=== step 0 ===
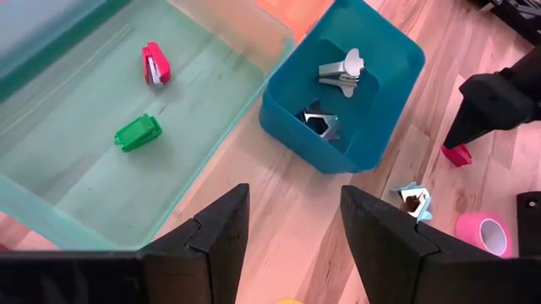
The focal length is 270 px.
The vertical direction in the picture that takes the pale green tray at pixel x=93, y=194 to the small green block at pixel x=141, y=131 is up.
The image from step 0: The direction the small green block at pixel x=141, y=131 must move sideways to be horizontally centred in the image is right.
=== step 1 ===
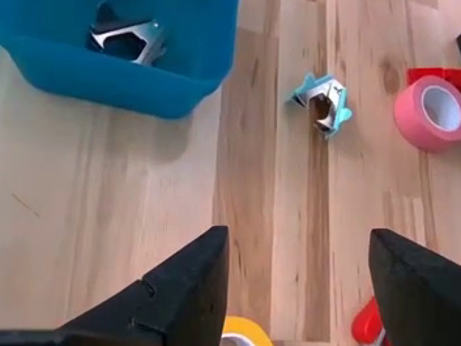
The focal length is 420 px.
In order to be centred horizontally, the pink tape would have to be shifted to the left.
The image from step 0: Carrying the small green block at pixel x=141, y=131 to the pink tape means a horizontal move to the right in the frame.
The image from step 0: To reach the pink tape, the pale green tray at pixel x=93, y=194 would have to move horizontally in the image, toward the right.
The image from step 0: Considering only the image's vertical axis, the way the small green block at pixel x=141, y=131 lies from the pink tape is up.
